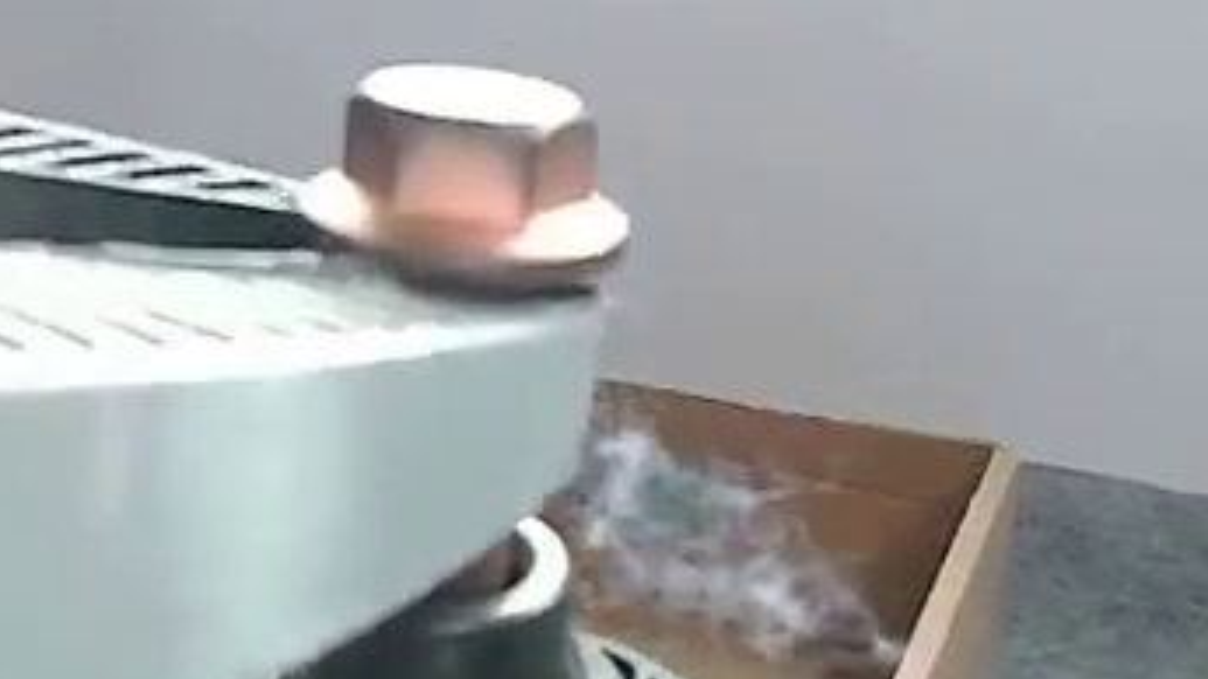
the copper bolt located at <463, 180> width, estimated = 1.6 centimeters
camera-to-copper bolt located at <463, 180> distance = 9.2 centimeters
